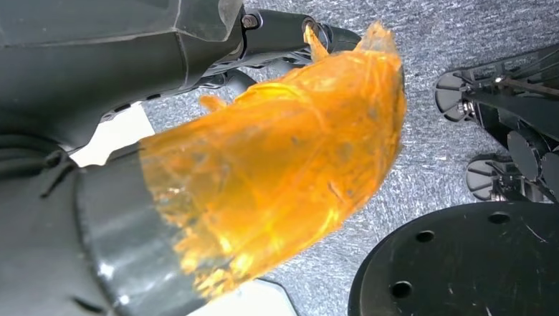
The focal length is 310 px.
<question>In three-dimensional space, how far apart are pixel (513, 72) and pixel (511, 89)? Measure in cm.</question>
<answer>My estimate is 3.7 centimeters.</answer>
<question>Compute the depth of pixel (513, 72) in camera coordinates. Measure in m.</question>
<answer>Its depth is about 0.513 meters.</answer>
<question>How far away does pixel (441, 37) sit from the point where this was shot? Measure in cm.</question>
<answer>Pixel (441, 37) sits about 58.0 centimeters away.</answer>
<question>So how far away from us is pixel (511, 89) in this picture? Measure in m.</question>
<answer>I'd estimate 0.501 meters.</answer>
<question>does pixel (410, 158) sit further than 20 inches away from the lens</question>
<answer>yes</answer>
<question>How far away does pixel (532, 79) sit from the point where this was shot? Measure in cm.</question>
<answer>50.5 centimeters, roughly.</answer>
